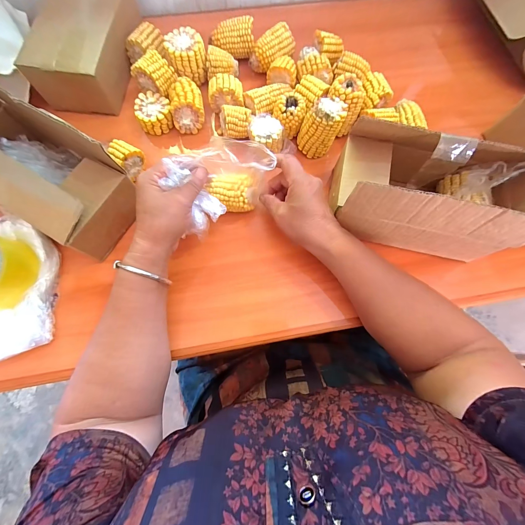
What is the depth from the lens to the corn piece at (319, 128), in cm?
37.7
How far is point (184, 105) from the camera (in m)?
0.369
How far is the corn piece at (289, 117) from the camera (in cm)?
39.0
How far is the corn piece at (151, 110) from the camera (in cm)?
41.0
